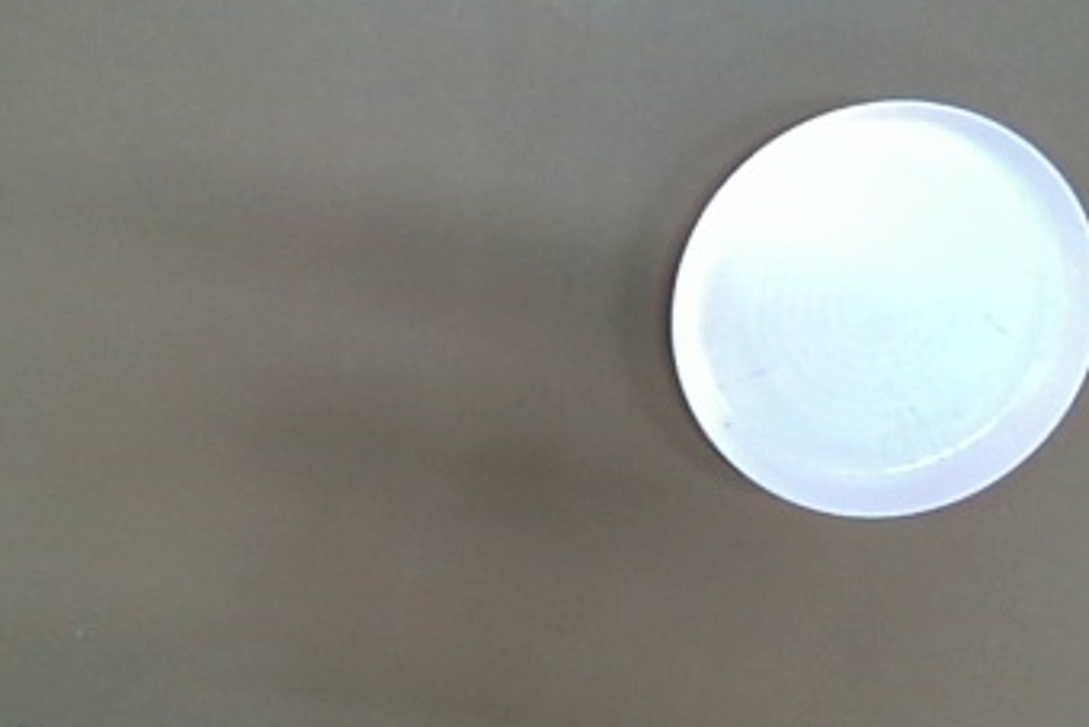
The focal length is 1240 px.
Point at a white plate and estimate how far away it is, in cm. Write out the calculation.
Location: (885, 315)
Edges: (887, 104), (887, 514)
Span in pixels = 514 - 104 = 410 px
True span ~ 18.4 cm
Depth = focal length * true span / span in pixels = 1240 * 18.4 / 410 = 55.6 cm
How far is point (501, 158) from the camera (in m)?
0.537
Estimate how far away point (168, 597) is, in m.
0.588
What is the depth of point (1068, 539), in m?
0.574
